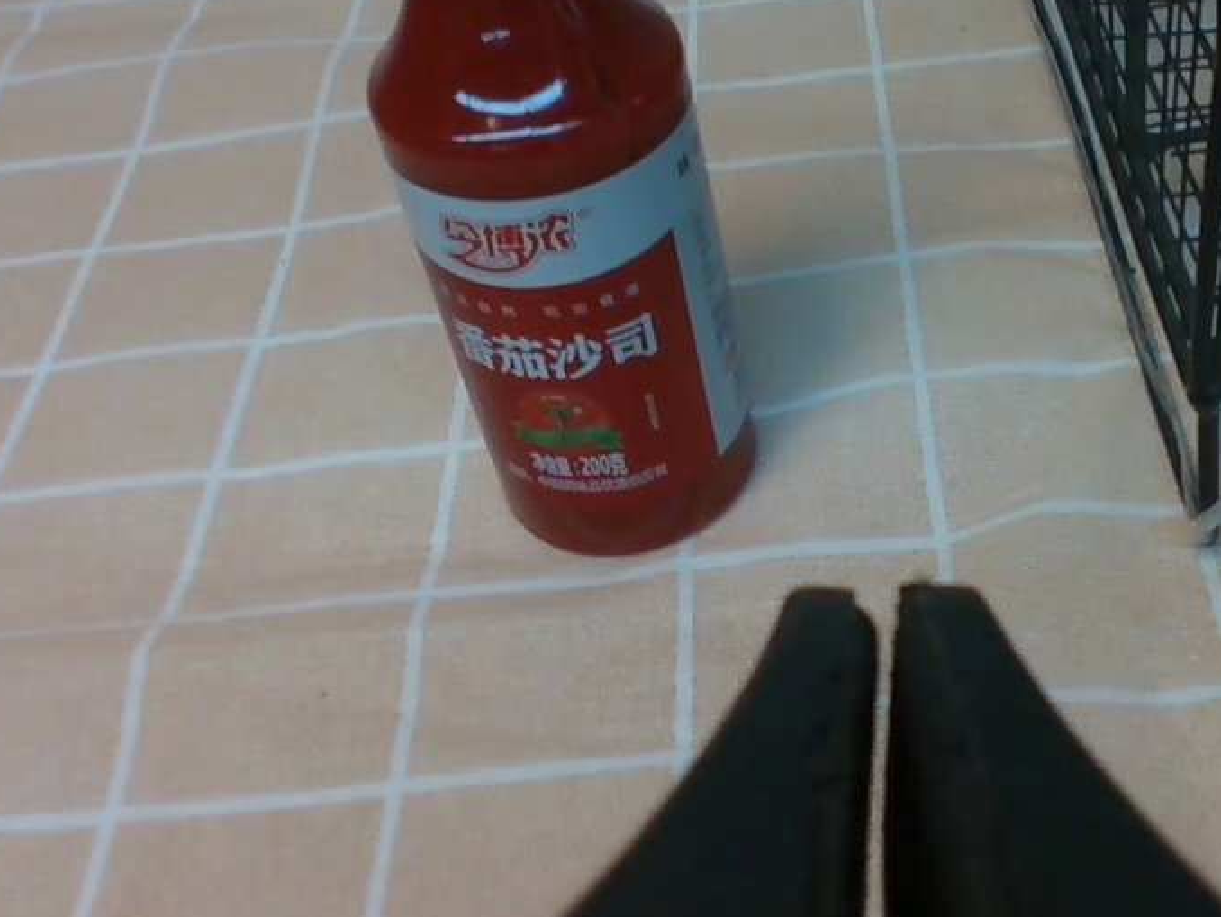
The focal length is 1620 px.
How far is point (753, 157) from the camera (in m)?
0.40
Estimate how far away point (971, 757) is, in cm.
8.9
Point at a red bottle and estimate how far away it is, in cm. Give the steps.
Pixel: (532, 116)
Edges: (381, 137), (680, 37)
Apparent span = sqrt((680 - 381)^2 + (137 - 37)^2) = 315 px
Physical span: about 4.9 cm
Distance from the camera = focal length * physical span / apparent span = 1620 * 4.9 / 315 = 25.2 cm
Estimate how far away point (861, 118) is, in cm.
40.4
